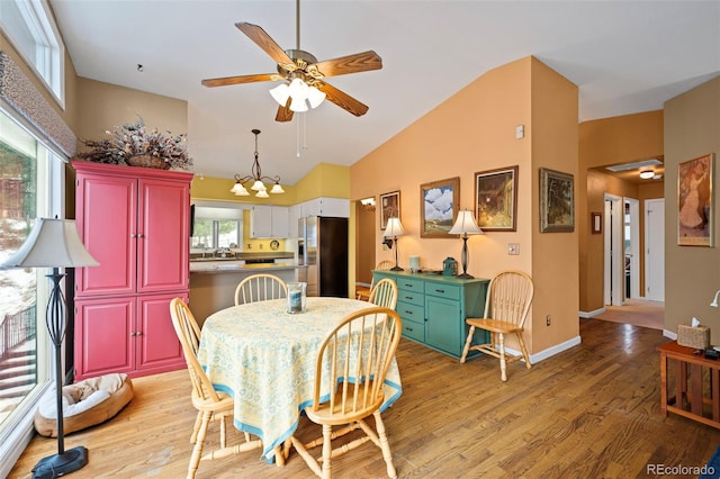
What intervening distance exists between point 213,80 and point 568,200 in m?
3.75

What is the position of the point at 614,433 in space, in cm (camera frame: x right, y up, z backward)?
(164, -125, -204)

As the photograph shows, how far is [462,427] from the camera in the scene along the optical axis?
6.94 ft

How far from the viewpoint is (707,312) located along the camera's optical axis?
3.46 m

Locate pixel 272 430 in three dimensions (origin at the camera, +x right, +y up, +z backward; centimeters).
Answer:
(-42, -92, -152)

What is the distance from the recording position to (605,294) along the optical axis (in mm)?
5801

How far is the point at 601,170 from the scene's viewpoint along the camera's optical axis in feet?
16.7

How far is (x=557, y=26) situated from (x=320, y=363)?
132 inches

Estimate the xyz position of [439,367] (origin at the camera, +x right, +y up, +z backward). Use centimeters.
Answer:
(79, -127, -315)

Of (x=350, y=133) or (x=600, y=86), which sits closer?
(x=600, y=86)

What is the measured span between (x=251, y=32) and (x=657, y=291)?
7900 mm

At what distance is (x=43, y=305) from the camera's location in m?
2.42

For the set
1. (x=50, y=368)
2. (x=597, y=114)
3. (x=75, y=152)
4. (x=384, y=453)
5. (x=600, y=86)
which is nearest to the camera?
(x=384, y=453)

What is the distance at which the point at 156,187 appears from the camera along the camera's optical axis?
2.95m

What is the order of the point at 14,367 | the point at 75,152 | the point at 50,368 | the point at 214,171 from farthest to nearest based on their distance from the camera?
the point at 214,171, the point at 75,152, the point at 50,368, the point at 14,367

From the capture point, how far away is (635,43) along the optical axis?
2.88m

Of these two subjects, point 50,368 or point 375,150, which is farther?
point 375,150

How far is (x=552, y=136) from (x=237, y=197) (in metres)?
5.66

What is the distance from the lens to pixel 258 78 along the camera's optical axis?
212cm

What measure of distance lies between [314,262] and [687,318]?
514cm

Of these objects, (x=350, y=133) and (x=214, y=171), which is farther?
(x=214, y=171)

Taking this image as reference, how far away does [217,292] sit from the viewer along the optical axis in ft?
12.1

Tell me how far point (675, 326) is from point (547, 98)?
3.17m
